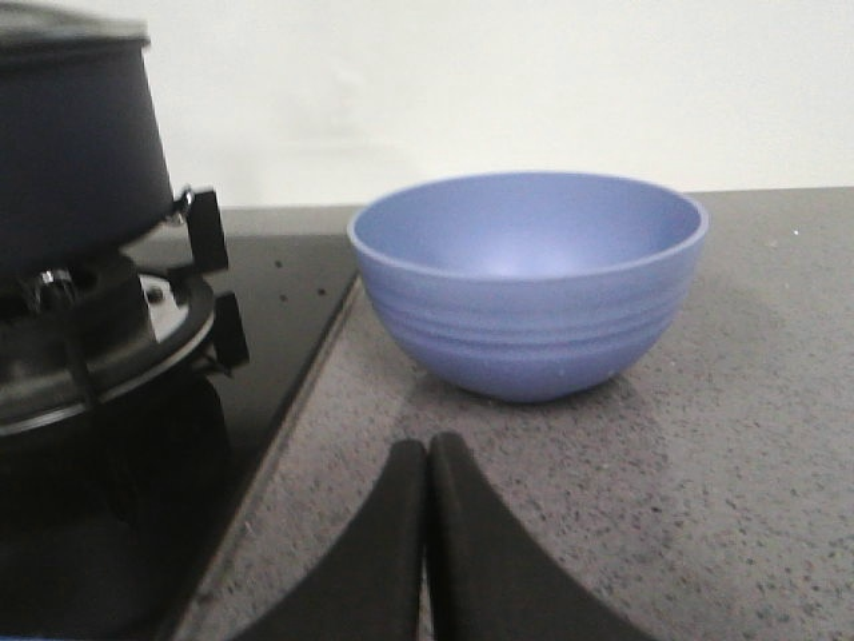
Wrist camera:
For alignment with the pot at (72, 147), would you move the gripper left or right? Answer: left
For alignment with the light blue bowl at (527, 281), would you move the gripper left or right? Answer: right
wrist cam says up or down from the tool axis for the pot? Answer: up
Is the gripper going to be short of the pot even after moving 10 centimetres in the direction it points? Answer: yep
